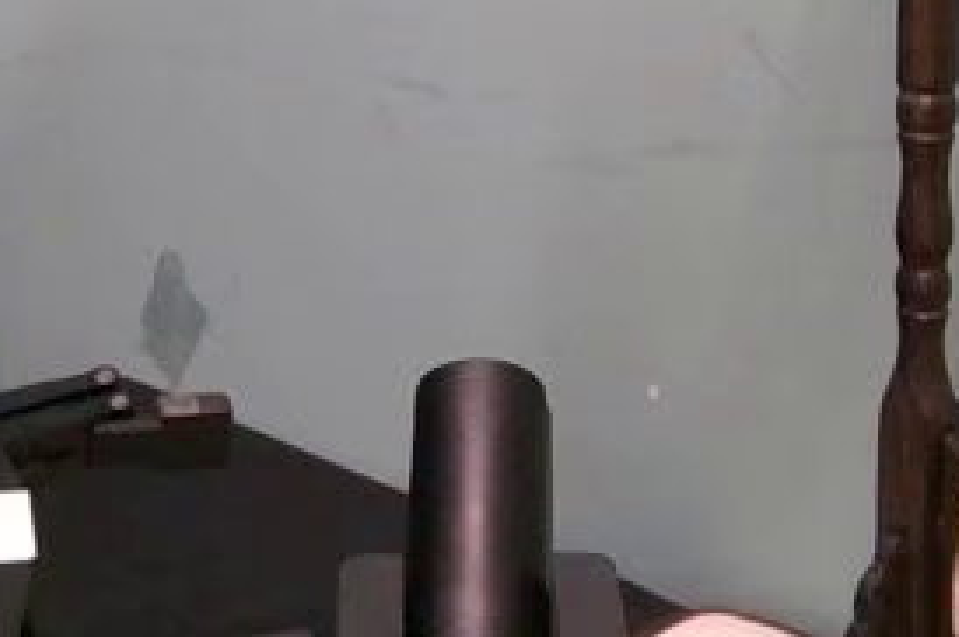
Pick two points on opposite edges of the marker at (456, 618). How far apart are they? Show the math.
Real size ~ 1.6 cm
Edges: (404, 618), (551, 620)
Size in pixels = sqrt((551 - 404)**2 + (620 - 618)**2) = 147 px
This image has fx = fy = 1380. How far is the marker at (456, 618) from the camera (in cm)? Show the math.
Distance = focal length * real size / size in pixels = 1380 * 1.6 / 147 = 15.0 cm
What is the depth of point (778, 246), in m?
0.462
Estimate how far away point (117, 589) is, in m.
0.543
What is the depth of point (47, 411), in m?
0.323
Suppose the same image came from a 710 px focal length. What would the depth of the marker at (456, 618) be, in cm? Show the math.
Distance = focal length * real size / size in pixels = 710 * 1.6 / 147 = 7.7 cm
